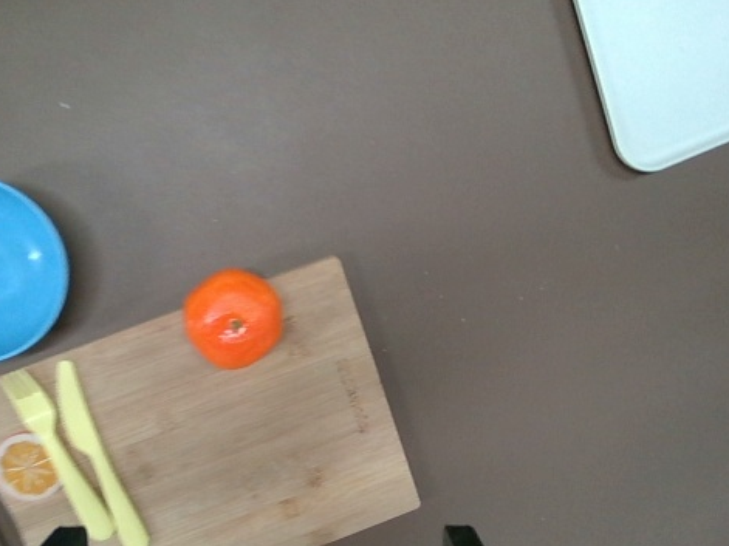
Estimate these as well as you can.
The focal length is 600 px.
is the cutting board at <254, 464> down or up from the orange at <232, 313> in the photo? one word answer
down

Determine whether the gripper fingers lie to the left or right of the orange at <232, 313> in image coordinates.
right

camera fixed. does the cutting board at <254, 464> move left or right to get centred horizontally?
right

